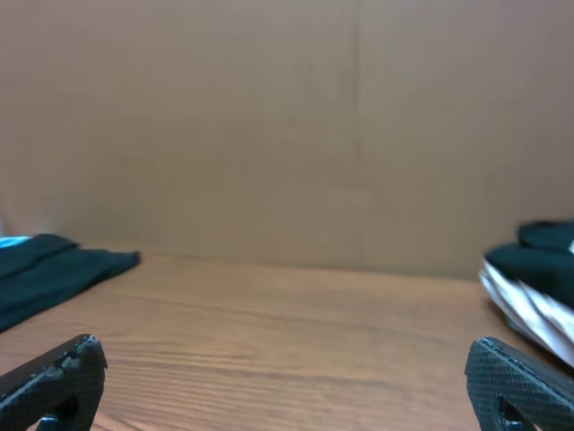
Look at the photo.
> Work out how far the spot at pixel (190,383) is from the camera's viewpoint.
41.9 cm
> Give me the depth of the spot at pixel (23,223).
88.5 cm
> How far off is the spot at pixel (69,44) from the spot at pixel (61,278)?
40.7 cm
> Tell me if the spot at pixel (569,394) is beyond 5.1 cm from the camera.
yes
